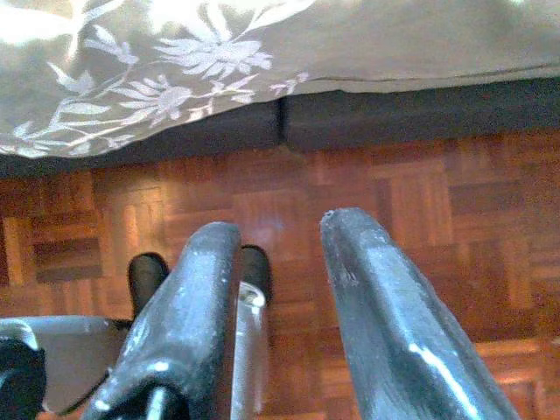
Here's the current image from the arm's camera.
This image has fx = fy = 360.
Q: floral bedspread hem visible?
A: Yep.
